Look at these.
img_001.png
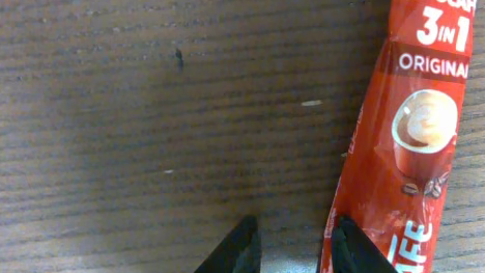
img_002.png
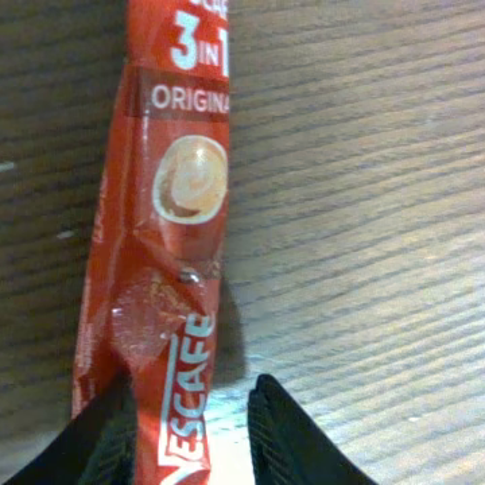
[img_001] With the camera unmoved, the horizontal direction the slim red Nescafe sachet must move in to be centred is left.
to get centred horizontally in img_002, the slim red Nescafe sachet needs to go right.
